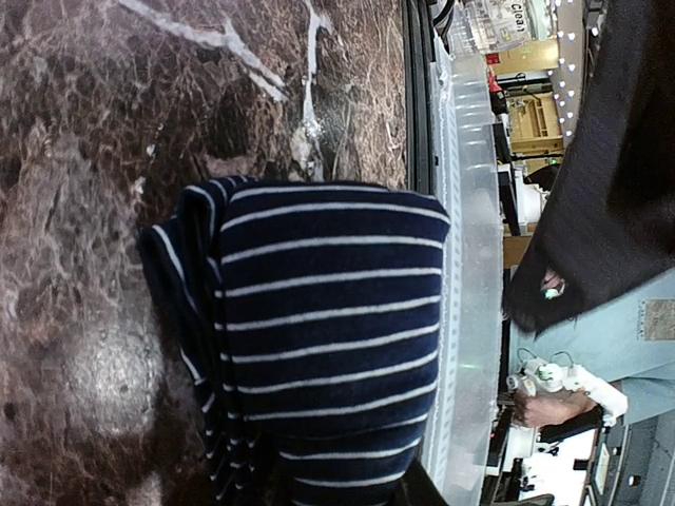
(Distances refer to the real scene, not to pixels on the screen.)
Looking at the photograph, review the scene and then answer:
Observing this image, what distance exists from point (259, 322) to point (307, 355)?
11 millimetres

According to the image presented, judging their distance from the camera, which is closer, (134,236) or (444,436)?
(134,236)

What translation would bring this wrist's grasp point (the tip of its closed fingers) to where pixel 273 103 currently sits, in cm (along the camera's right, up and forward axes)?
(-1.9, 10.0, 1.2)

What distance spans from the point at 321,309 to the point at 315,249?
1.0 cm

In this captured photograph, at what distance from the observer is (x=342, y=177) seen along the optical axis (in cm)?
13.8

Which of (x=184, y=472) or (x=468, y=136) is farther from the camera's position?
(x=468, y=136)

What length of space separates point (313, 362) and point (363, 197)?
31 millimetres

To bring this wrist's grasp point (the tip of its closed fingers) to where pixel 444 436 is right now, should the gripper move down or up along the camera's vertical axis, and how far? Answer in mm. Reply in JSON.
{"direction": "down", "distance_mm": 93}

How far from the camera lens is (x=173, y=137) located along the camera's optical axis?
0.074 m

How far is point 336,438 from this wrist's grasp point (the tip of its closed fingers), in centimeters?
3.5

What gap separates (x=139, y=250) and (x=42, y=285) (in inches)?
0.86

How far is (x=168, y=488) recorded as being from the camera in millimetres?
66

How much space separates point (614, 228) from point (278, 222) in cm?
6.0

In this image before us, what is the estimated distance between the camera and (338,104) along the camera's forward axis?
0.138 m

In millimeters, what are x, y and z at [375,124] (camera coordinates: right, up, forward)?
(23, 64, 169)

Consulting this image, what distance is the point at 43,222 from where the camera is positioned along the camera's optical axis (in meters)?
0.050

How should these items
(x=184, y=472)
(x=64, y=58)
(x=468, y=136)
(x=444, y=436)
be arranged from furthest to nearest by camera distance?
(x=468, y=136), (x=444, y=436), (x=184, y=472), (x=64, y=58)

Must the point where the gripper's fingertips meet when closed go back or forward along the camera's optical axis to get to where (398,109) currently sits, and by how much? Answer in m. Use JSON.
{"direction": "forward", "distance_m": 0.106}

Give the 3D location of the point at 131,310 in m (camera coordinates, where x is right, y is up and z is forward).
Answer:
(-0.040, -0.011, 0.065)

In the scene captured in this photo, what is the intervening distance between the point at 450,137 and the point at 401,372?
273mm

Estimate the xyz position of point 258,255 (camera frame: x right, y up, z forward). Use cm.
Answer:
(-1.2, 0.0, 6.3)

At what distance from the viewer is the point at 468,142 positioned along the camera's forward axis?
37.5 cm

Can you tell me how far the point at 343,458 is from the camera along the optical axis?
61 millimetres

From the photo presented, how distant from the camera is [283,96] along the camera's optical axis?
4.28 inches

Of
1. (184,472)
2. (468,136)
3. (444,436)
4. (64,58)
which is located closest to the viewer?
(64,58)

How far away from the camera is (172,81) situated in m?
0.073

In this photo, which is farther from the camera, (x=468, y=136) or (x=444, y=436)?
(x=468, y=136)
